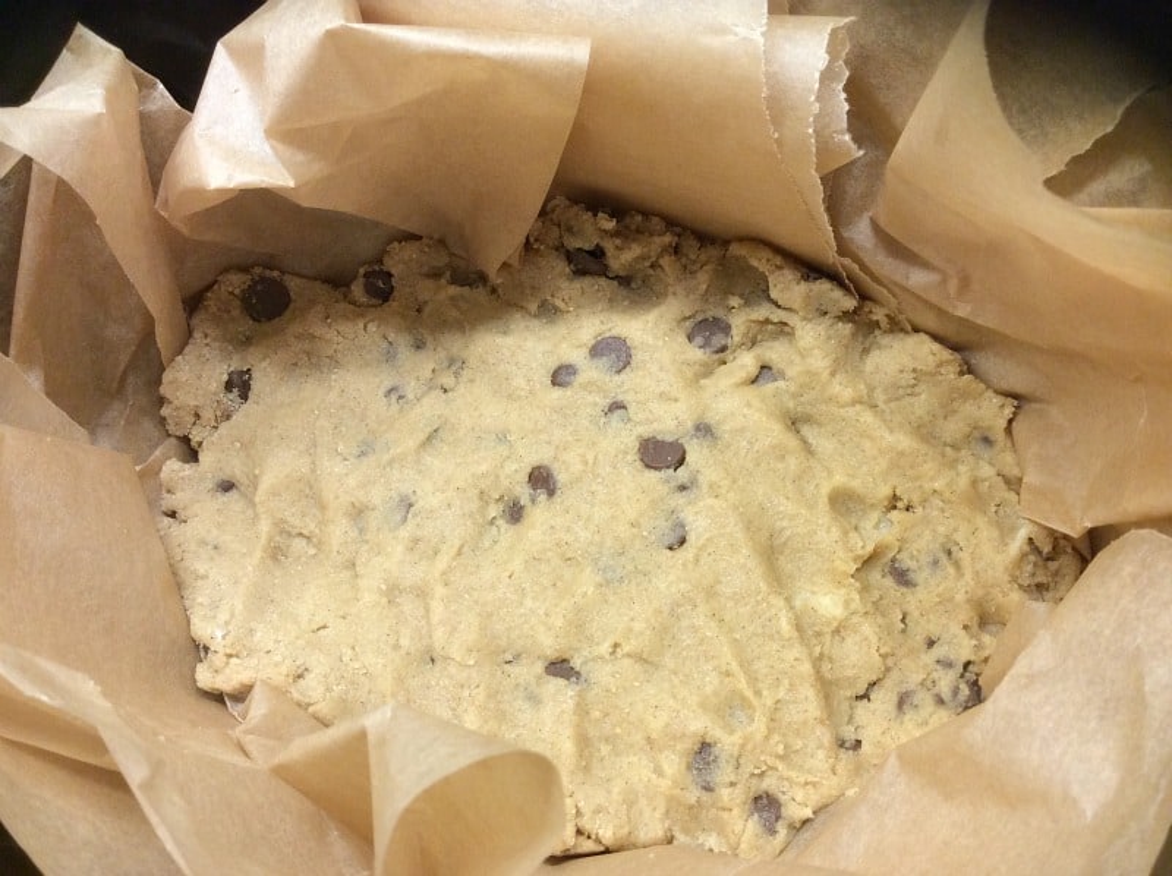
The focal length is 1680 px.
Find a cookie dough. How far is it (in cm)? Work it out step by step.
Location: (601, 516)
Edges: (169, 421), (1062, 589)
Size in pixels = sqrt((1062 - 169)**2 + (589 - 421)**2) = 909 px
True size ~ 22.5 cm
Distance from the camera = focal length * true size / size in pixels = 1680 * 22.5 / 909 = 41.6 cm
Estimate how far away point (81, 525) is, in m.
0.401
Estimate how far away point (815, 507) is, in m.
0.411
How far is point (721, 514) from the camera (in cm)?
40.8
